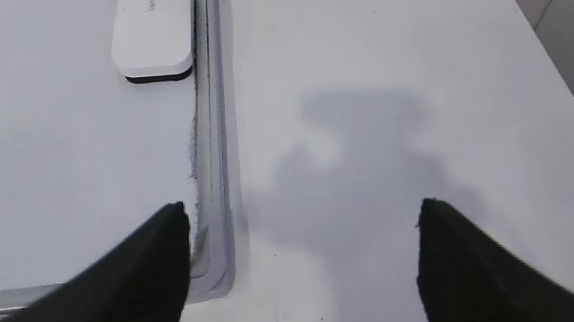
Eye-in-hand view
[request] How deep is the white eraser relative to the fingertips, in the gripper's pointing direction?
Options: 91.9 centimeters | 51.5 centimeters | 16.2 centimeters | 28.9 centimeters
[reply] 28.9 centimeters
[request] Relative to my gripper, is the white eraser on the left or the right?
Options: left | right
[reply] left
